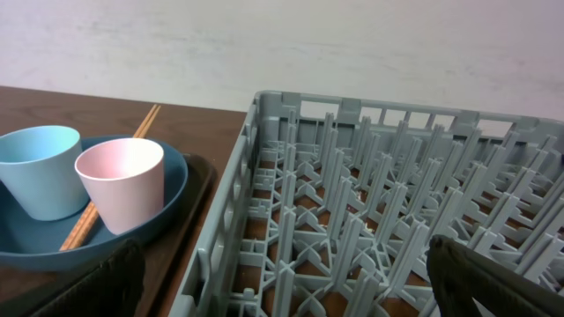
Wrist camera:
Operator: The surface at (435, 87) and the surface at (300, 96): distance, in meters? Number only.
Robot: 0.305
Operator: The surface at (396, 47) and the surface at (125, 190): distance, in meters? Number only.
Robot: 0.512
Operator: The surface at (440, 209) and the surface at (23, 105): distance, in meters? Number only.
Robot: 0.742
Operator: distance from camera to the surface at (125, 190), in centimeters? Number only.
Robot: 25.6
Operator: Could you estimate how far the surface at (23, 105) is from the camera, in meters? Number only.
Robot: 0.562
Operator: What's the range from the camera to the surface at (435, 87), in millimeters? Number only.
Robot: 565
